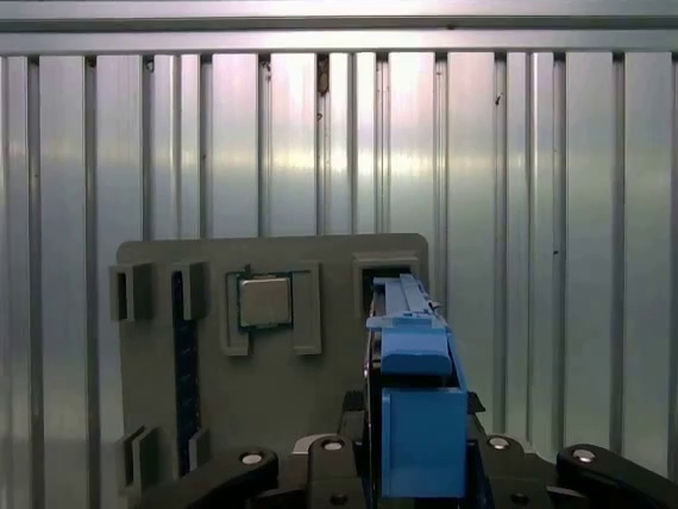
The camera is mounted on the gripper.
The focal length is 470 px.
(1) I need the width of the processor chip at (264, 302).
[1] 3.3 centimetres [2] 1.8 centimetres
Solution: 1
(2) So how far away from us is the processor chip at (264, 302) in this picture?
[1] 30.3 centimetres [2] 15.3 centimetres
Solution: 1
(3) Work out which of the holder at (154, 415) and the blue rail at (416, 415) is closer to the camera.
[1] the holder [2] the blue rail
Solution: 2
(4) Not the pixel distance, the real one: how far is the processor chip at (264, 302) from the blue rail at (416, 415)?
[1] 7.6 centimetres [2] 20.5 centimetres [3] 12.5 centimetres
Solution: 2
